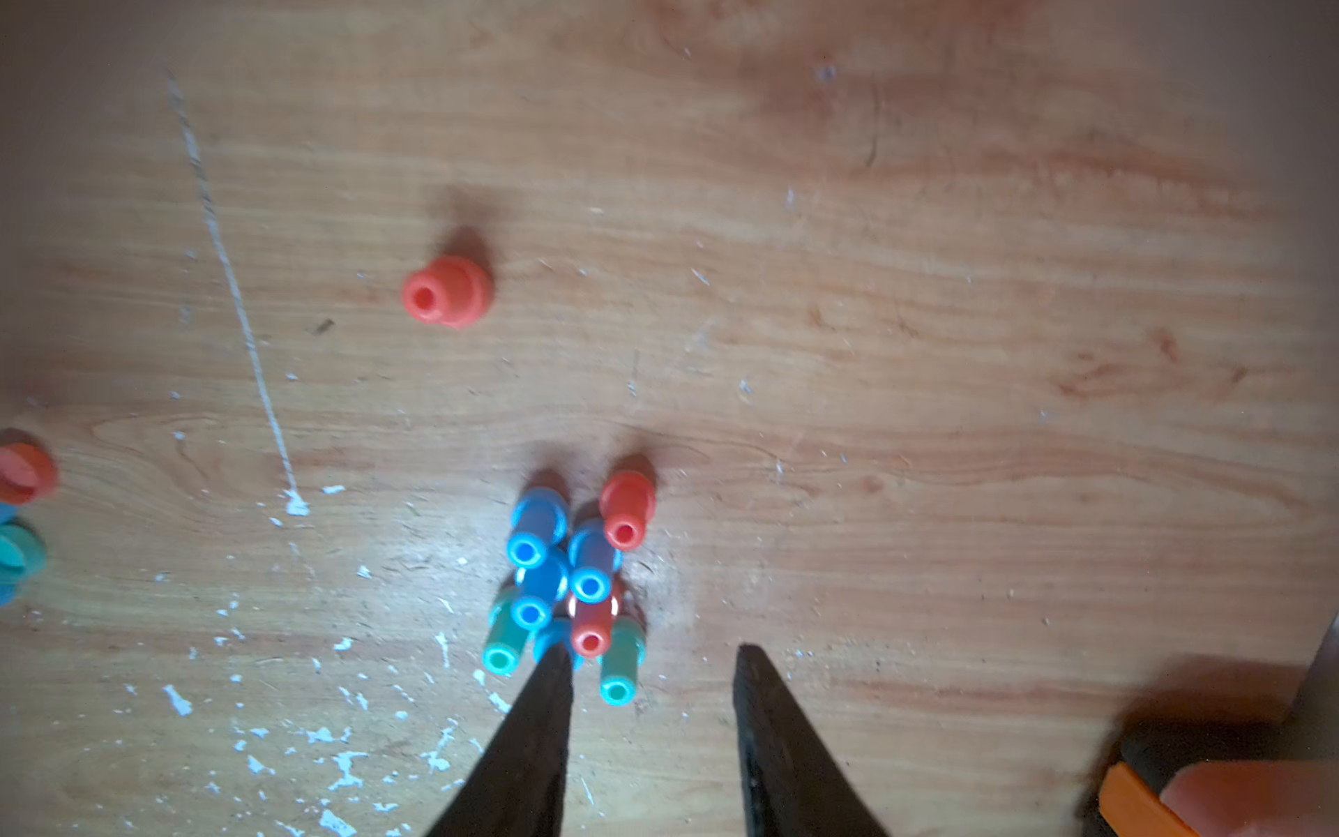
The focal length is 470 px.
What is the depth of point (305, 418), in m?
0.216
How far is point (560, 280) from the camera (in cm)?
20.2
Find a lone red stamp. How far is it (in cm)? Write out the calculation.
Pixel: (448, 291)
Endpoints: (405, 282), (493, 298)
Span in pixels = sqrt((493 - 405)^2 + (298 - 282)^2) = 89 px
Real span ≈ 3.5 cm
Distance from the camera = focal length * real span / span in pixels = 470 * 3.5 / 89 = 18.5 cm
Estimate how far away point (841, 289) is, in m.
0.205
